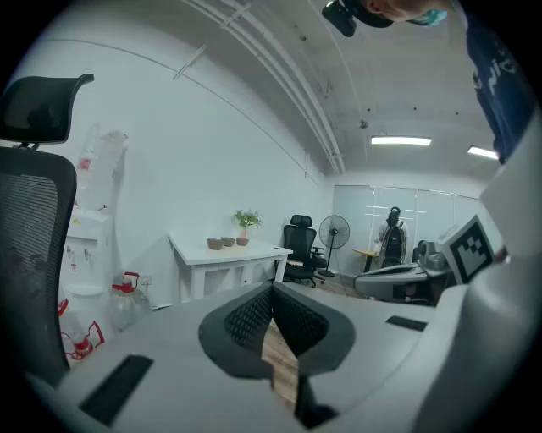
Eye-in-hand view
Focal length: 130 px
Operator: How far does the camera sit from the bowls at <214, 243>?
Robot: 2.4 feet
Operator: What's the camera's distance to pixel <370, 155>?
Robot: 10.0 feet
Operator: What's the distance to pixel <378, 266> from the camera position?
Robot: 5.5 feet
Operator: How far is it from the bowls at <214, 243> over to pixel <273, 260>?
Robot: 1.6 feet
